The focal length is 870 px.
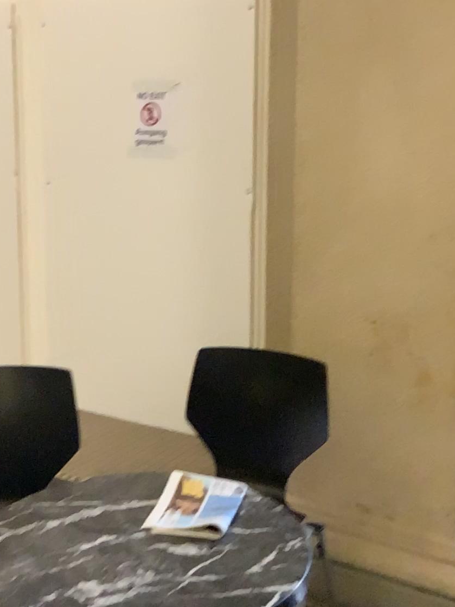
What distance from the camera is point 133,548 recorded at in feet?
5.41

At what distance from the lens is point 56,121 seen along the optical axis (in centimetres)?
426

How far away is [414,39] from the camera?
2413mm

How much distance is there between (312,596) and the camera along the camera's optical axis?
110 inches

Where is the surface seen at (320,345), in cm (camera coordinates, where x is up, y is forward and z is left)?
(-13, 274, -29)

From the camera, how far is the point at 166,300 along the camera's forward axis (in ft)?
13.6

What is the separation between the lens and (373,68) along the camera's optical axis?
8.15 ft

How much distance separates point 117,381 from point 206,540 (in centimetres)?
272

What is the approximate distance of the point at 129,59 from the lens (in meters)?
4.00

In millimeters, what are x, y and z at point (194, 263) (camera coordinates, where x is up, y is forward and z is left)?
(185, 4014, 152)

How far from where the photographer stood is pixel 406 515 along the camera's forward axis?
2676 mm

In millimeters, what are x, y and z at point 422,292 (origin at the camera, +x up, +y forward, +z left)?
(34, 2541, -559)

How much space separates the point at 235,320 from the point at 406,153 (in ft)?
5.29

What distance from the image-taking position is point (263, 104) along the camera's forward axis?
11.1ft

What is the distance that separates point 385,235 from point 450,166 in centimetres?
27
